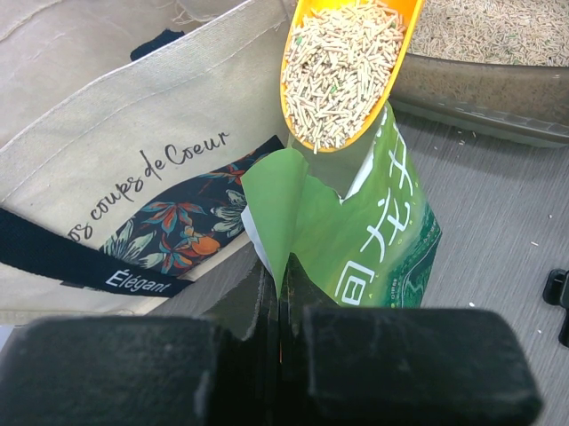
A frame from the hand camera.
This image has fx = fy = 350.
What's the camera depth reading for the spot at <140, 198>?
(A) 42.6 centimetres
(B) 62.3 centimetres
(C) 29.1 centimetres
C

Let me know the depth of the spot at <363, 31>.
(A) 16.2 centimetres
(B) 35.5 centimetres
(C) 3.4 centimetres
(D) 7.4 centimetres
A

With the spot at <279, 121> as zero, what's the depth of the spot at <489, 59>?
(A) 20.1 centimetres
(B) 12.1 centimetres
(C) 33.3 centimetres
B

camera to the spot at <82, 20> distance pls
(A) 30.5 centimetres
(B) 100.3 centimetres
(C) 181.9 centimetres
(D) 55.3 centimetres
A

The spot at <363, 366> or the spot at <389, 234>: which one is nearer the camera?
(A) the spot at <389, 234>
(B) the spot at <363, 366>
B

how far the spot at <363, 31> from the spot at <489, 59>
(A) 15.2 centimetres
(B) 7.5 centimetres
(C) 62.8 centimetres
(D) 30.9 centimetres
D

